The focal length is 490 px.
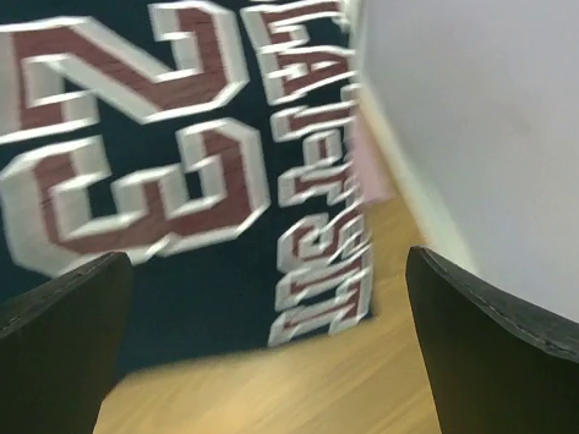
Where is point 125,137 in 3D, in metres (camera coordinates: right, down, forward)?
(-0.088, -0.043, 0.257)

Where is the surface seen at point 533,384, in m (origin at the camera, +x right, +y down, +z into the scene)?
(0.038, 0.026, 0.076)

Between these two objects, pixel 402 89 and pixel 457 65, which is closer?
pixel 457 65

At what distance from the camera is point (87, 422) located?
118mm

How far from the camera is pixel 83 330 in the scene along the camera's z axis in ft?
0.377

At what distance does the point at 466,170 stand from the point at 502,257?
71 mm

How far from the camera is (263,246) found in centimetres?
27.5

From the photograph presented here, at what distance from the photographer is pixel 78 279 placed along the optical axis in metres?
0.116

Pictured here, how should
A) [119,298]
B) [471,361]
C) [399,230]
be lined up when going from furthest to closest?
1. [399,230]
2. [119,298]
3. [471,361]

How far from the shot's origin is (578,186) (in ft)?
0.899

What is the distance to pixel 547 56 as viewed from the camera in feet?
0.822

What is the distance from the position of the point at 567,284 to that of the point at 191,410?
257 millimetres

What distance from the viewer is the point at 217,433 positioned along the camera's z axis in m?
0.316

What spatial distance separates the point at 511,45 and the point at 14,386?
28.1cm

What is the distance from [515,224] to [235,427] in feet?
0.764

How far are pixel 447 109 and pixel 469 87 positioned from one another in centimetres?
2.9

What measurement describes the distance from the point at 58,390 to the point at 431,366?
0.090 m

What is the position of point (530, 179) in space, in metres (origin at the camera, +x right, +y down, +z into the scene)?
(0.151, -0.024, 0.302)

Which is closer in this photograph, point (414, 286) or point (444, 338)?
point (444, 338)

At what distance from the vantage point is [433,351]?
12.7 centimetres

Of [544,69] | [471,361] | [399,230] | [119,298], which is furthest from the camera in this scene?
[399,230]

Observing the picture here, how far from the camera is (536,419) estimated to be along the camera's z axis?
75 millimetres

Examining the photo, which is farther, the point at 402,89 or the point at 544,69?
the point at 402,89
